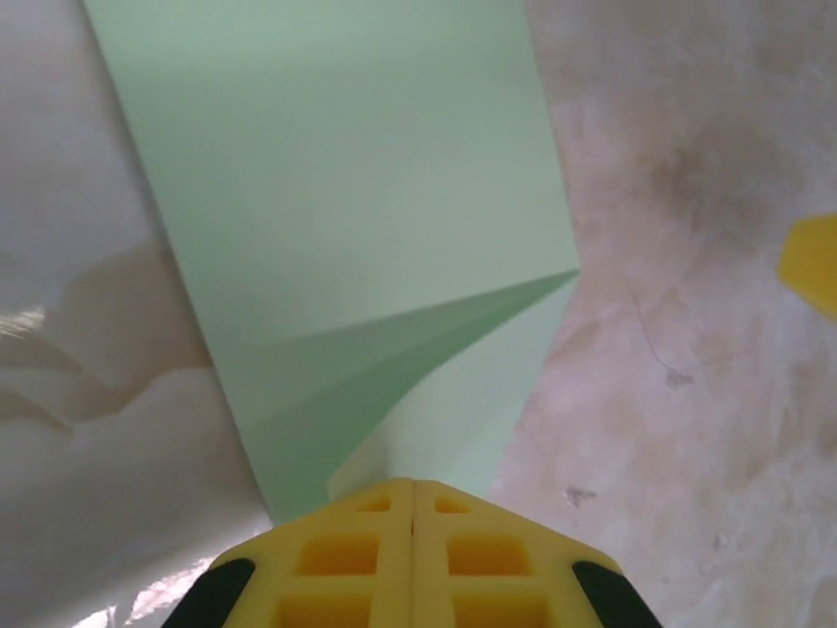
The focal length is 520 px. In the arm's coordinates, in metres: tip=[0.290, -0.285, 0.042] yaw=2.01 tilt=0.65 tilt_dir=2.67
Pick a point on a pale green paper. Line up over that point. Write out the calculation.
Pale green paper: at (349, 162)
Where the gripper would land: (350, 460)
Error right in the picture ≈ -0.001 m
Error up in the picture ≈ 0.067 m
Picture right, in the arm's axes = (cos(yaw), sin(yaw)) = (cos(2.01), sin(2.01)) = (-0.425, 0.905)
Picture up, in the arm's axes = (-sin(yaw), cos(yaw)) = (-0.905, -0.425)
Move = error right × picture right + error up × picture up = -0.001 × (-0.425, 0.905) + 0.067 × (-0.905, -0.425) = (-0.060, -0.029) m
New position = tip + move = (0.290, -0.285) + (-0.060, -0.029) = (0.230, -0.314) m
Length of the move = √((-0.060)² + (-0.029)²) = 0.067 m
Lined up to begin with (within 0.02 m)? 0.067 ≥ 0.02, so no
